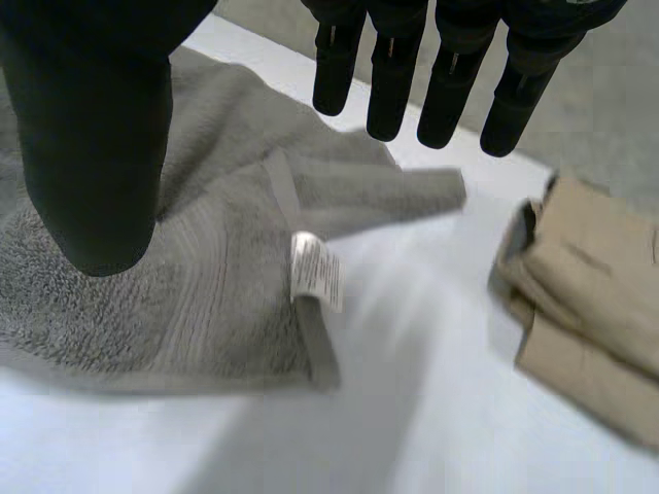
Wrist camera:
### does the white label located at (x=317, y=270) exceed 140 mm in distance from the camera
Yes.

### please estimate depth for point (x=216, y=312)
227 mm.

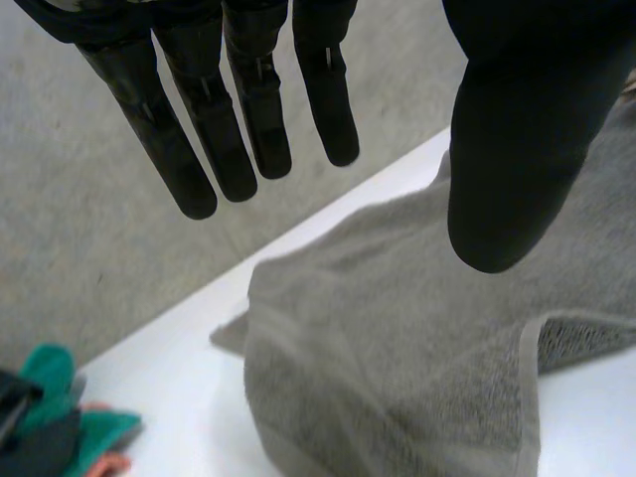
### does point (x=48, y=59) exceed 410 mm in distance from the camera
Yes.

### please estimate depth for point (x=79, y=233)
571 mm.

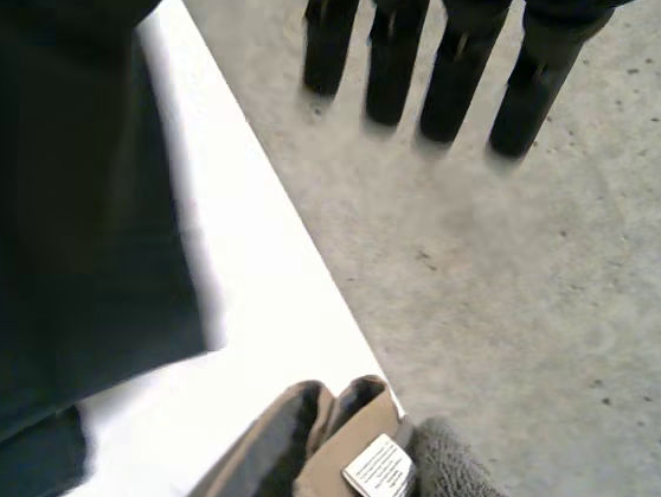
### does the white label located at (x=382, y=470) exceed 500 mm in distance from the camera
No.

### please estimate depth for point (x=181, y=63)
438 mm.

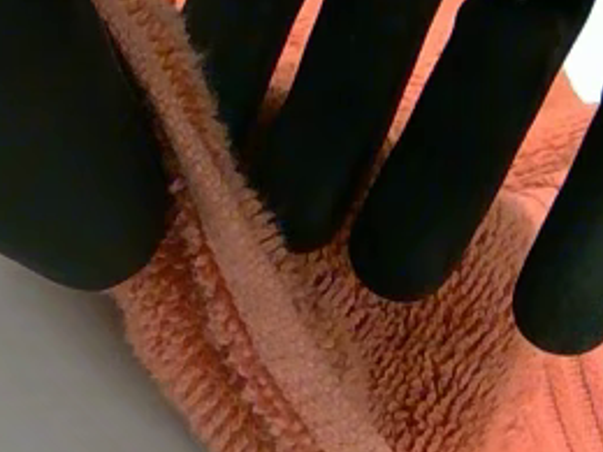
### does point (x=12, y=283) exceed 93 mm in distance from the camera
Yes.

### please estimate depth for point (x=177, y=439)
146 mm.

